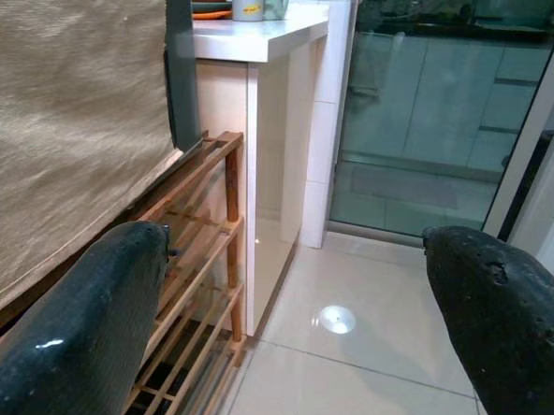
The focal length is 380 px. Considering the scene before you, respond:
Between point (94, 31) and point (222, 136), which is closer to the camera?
point (94, 31)

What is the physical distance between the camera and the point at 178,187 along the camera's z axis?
19.53 inches

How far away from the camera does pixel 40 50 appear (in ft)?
0.908

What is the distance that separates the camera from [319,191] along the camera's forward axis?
119.1 centimetres

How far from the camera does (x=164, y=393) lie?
24.85 inches

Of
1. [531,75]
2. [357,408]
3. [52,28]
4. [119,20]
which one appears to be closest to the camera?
[52,28]

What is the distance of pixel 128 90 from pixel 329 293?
3.062ft

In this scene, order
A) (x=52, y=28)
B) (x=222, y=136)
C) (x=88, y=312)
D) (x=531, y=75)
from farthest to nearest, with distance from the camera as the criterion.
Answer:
(x=531, y=75)
(x=222, y=136)
(x=52, y=28)
(x=88, y=312)

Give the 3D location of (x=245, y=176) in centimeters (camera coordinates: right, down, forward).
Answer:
(-6.0, -6.0, 72.6)

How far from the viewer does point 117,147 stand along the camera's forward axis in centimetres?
37.5

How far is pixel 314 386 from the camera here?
2.995 ft

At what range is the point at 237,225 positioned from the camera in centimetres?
76.0

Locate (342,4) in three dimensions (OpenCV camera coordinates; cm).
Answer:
(16.5, -51.6, 94.6)

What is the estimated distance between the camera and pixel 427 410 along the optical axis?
0.873m

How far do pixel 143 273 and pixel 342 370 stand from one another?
3.175 ft

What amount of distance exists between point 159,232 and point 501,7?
4.189 feet

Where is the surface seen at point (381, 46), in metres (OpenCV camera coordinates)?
(0.320, -0.496, 1.153)

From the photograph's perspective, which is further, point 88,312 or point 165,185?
point 165,185

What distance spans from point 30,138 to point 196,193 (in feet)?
1.266

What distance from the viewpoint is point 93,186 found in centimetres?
34.7

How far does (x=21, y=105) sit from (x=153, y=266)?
0.259 metres

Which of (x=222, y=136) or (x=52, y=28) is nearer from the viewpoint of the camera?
(x=52, y=28)

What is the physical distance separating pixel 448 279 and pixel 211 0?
93.2 cm
